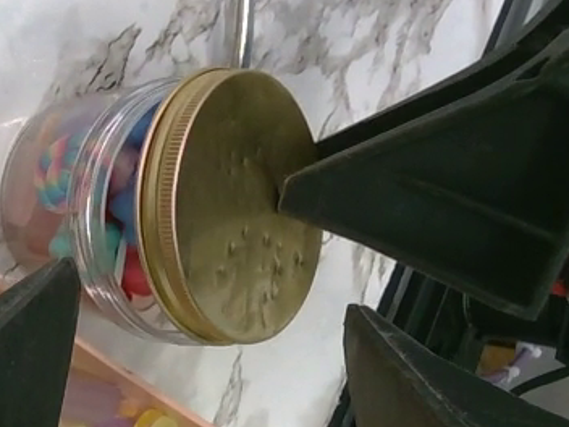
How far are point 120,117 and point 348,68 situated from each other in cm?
18.5

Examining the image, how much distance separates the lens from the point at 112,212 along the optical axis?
6.64 inches

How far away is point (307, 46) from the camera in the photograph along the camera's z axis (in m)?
0.32

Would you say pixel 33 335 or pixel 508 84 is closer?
pixel 33 335

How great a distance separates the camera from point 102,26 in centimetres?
23.2

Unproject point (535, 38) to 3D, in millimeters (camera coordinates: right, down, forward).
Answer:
(77, -54, 203)

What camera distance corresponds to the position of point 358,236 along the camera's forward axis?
0.19 meters

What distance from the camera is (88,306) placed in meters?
0.23

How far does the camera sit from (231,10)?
0.912 ft

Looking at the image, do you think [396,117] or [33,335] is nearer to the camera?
[33,335]

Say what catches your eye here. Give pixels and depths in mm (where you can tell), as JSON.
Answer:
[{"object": "gold lid", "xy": [230, 206], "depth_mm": 182}, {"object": "glass jar", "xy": [76, 190]}]

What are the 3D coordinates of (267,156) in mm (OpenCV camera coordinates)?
(-6, -18, 196)

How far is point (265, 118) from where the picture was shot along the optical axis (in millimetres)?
194

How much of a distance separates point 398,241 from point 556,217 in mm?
43

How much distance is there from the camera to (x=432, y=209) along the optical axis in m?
0.18

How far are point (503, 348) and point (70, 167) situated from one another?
384 millimetres

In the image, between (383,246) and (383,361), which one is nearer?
(383,361)

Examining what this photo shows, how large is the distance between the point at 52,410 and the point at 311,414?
222 millimetres
